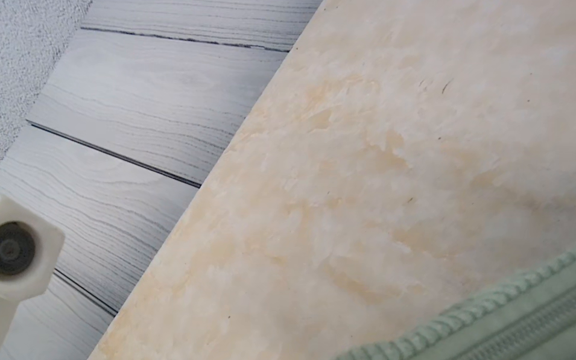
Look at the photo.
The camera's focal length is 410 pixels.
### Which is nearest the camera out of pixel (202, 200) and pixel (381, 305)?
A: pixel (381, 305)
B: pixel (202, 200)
A

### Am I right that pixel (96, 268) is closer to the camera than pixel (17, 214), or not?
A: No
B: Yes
A

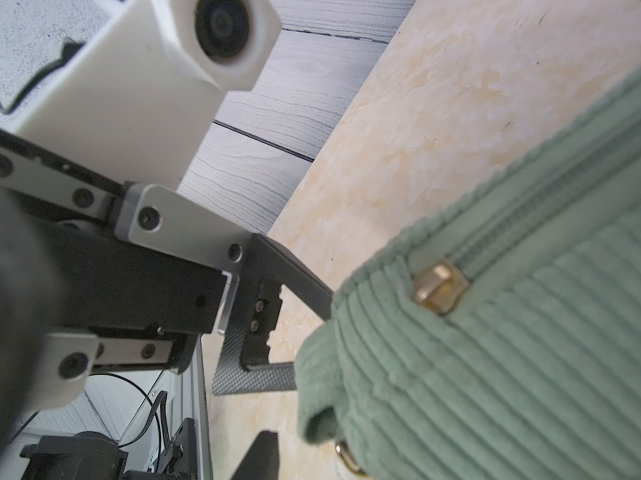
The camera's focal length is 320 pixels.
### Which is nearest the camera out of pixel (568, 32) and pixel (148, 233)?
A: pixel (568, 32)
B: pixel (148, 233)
B

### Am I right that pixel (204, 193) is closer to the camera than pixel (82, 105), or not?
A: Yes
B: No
B

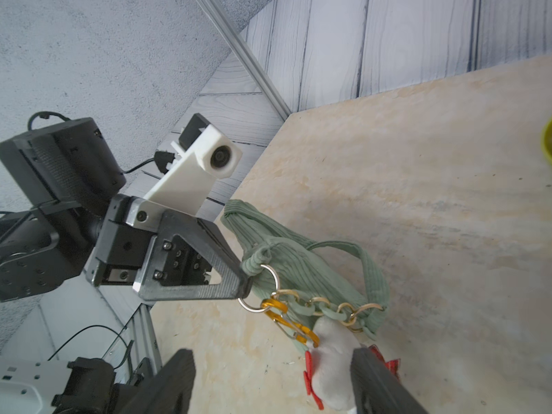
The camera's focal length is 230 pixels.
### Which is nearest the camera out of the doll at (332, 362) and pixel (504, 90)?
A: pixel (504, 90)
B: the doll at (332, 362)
B

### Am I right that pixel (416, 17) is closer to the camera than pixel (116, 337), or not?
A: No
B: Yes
B

